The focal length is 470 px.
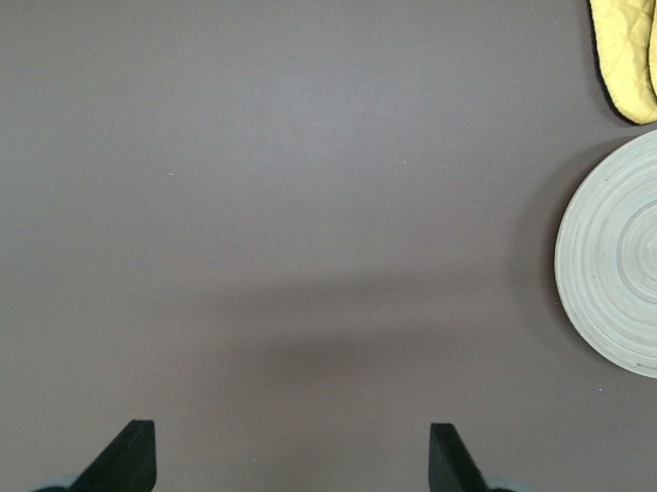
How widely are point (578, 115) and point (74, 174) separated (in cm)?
60.4

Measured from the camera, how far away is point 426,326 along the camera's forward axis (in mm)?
578

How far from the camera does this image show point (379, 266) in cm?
56.9

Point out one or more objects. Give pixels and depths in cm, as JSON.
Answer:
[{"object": "plate", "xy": [638, 251], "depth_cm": 55.1}]

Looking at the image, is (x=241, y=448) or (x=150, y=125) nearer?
(x=150, y=125)

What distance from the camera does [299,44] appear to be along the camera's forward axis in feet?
1.769

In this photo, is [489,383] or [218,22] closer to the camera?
[218,22]

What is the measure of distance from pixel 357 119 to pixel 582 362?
1.356 ft

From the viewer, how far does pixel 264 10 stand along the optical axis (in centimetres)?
53.5

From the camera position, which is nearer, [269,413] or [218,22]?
[218,22]

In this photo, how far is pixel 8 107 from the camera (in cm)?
55.2

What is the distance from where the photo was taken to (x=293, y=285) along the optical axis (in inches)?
22.54

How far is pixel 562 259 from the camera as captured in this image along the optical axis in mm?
541

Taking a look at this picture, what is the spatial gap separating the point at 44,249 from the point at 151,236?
138 mm

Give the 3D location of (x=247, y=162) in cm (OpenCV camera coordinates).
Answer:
(-9.7, -10.0, 55.6)

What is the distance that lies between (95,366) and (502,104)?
60.0 cm

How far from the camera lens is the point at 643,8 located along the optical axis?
0.514 m

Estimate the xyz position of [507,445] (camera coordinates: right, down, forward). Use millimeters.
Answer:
(233, 261, 597)
